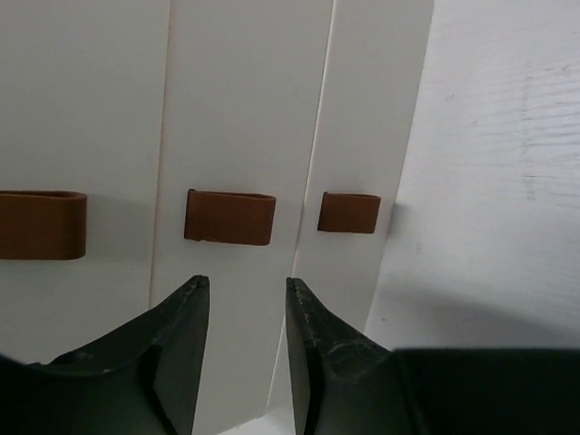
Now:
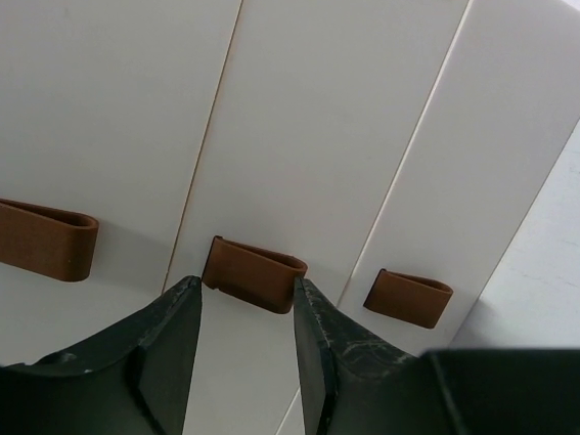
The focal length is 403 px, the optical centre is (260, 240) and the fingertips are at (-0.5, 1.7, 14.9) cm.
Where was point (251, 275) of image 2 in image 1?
[230, 216]
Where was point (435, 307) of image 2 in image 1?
[370, 214]
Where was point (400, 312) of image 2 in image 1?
[346, 226]
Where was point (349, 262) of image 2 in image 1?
[300, 192]
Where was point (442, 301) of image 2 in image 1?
[374, 207]
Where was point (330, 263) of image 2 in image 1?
[287, 195]
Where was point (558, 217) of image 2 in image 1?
[434, 119]
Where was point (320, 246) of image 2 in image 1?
[276, 181]
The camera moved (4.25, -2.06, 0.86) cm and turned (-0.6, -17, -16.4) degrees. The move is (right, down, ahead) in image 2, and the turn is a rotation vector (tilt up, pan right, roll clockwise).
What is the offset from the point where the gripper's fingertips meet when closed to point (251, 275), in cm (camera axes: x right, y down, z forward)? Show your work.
Match in image 1: (230, 216)
Lens distortion: small
Without the rotation = (230, 216) rotated by (0.6, 17, 16.4) degrees = (358, 221)
Shift in x = 358 − 251 = 107 px
Pixels from centre = 358 − 260 = 98 px
Depth = (focal length × move right − pixels from centre × move ahead) ÷ shift = (403 × 4.25 − 98 × 0.86) ÷ 107 = (1712.75 − 84.28) ÷ 107 = 1628.47 ÷ 107 = 15.2 cm
Right of the camera = (x − centre x) × depth ÷ focal length = (251 − 260) × 15.2 ÷ 403 = -0.3 cm
Down from the camera = (y − centre y) × depth ÷ focal length = (275 − 240) × 15.2 ÷ 403 = 1.3 cm
Offset = (right, down, depth) − fingertips = (-0.3, 1.3, 15.2) − (-0.5, 1.7, 14.9) = (0.2, -0.4, 0.3) cm
If I closed now, would that point be between the fingertips? yes
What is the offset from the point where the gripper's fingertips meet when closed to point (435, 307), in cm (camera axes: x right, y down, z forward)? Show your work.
Match in image 1: (370, 214)
Lens distortion: small
Without the rotation = (370, 214) rotated by (0.6, 17, 16.4) degrees = (517, 261)
Shift in x = 517 − 435 = 82 px
Pixels from centre = 517 − 260 = 257 px
Depth = (focal length × move right − pixels from centre × move ahead) ÷ shift = (403 × 4.25 − 257 × 0.86) ÷ 82 = (1712.75 − 221.02) ÷ 82 = 1491.73 ÷ 82 = 18.2 cm
Right of the camera = (x − centre x) × depth ÷ focal length = (435 − 260) × 18.2 ÷ 403 = 7.9 cm
Down from the camera = (y − centre y) × depth ÷ focal length = (307 − 240) × 18.2 ÷ 403 = 3.0 cm
Offset = (right, down, depth) − fingertips = (7.9, 3.0, 18.2) − (-0.5, 1.7, 14.9) = (8.4, 1.3, 3.3) cm
If I closed now, would that point be between the fingertips? no
